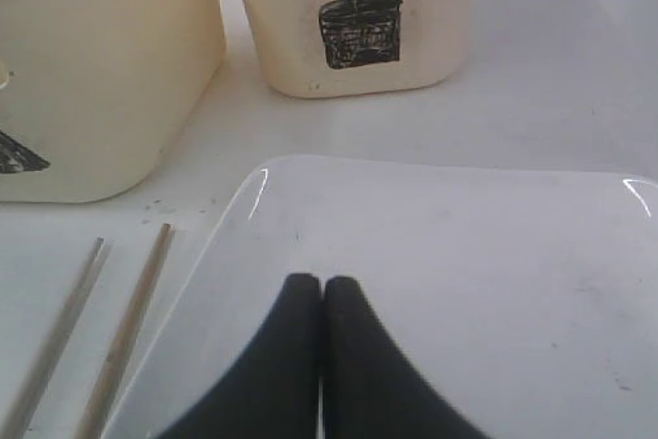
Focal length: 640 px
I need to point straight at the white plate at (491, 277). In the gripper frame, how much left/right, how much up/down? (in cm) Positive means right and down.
[8.7, 9.9]

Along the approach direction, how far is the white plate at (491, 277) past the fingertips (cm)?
17.2

